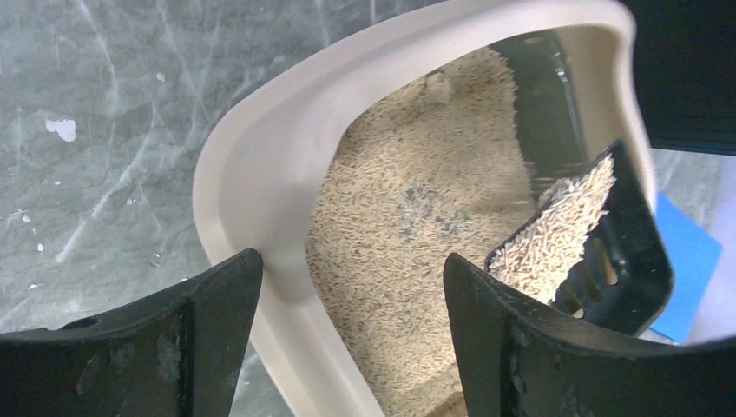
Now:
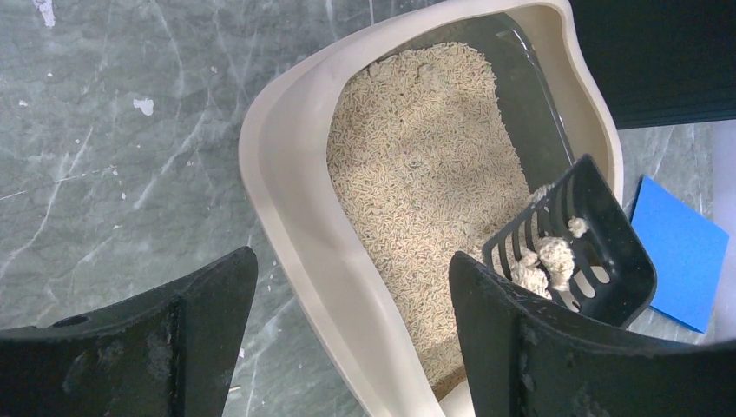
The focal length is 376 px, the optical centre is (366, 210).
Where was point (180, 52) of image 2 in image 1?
[110, 53]
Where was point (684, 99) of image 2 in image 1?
[731, 134]
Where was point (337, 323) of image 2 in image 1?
[311, 401]
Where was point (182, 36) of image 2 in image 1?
[113, 31]
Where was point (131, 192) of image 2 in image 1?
[51, 242]
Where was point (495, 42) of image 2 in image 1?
[523, 48]
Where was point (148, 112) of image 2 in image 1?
[69, 137]
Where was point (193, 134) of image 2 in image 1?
[135, 164]
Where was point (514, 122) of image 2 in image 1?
[530, 142]
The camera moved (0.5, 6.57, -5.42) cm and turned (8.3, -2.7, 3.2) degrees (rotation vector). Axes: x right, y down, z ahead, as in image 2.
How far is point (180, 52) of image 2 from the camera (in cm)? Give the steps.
Same point in image 1: (110, 53)
Lens distortion: small
Corrected for the turn = (110, 53) rotated by (-8.3, 2.7, -3.2) degrees = (139, 130)
Shift in y = 130 - 52 = 78 px
Pixels from centre = 130 - 210 = -80 px
Depth = (focal length * move down - pixels from centre * move ahead) / shift = (376 * 6.57 - (-80) * (-5.42)) / 78 = (2470.32 - 433.6) / 78 = 2036.72 / 78 = 26.1 cm
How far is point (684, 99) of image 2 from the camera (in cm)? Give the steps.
Same point in image 1: (731, 134)
Lens distortion: small
Corrected for the turn = (731, 134) rotated by (-8.3, 2.7, -3.2) degrees = (754, 166)
Shift in x = 754 - 684 = 70 px
Pixels from centre = 754 - 366 = 388 px
Depth = (focal length * move right - pixels from centre * move ahead) / shift = (376 * 0.5 - 388 * (-5.42)) / 70 = (188 - (-2102.96)) / 70 = 2290.96 / 70 = 32.7 cm
